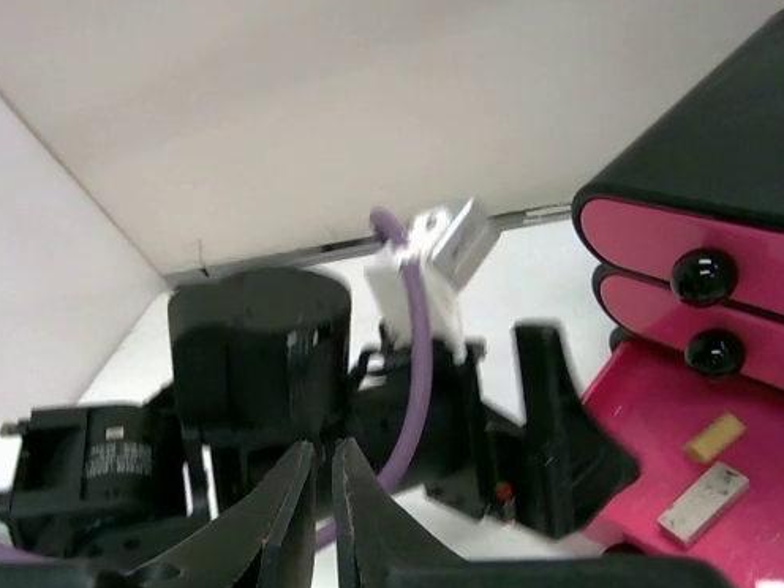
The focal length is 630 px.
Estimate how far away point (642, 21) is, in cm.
54.0
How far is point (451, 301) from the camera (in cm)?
28.6
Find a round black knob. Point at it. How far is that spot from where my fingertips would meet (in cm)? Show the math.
Where the fingertips would meet: at (325, 452), depth ~ 14.9 cm
Round black knob: at (704, 275), depth ~ 30.7 cm
Ahead = object depth - fingertip depth = 30.7 - 14.9 = 15.8 cm
Right of the fingertips ~ 18.2 cm
Down from the fingertips ~ -6.7 cm
Straight-line distance = sqrt(ahead**2 + right**2 + down**2) = sqrt(15.8**2 + 18.2**2 + (-6.7)**2) = 25.0 cm
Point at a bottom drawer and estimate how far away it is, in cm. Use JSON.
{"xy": [778, 544], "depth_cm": 34.0}
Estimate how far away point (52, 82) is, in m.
0.801
